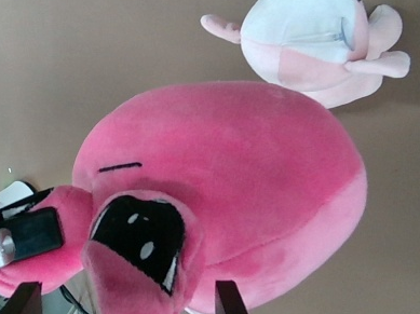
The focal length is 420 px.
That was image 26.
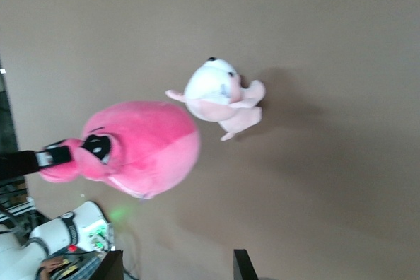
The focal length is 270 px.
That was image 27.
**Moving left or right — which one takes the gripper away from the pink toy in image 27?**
Right

